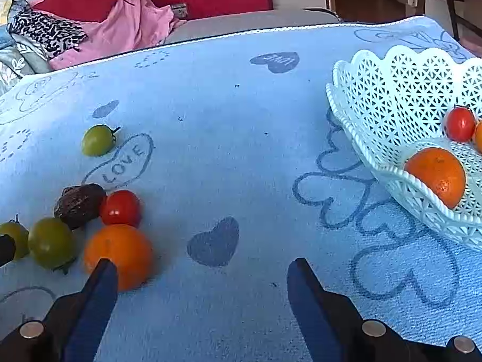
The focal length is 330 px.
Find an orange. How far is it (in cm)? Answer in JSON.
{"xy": [435, 168], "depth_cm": 13.8}
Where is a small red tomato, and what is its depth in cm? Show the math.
Position in the image: (122, 209)
Edges: (101, 206), (140, 208)
Size in pixels = sqrt((140 - 101)^2 + (208 - 206)^2) = 39 px
Physical size: about 2.6 cm
Depth = focal length * physical size / size in pixels = 330 * 2.6 / 39 = 22.0 cm
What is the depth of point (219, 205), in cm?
21.7
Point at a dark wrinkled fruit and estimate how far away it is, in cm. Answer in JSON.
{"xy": [77, 206], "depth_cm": 20.7}
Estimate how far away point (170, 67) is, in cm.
44.0
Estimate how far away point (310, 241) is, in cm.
17.7
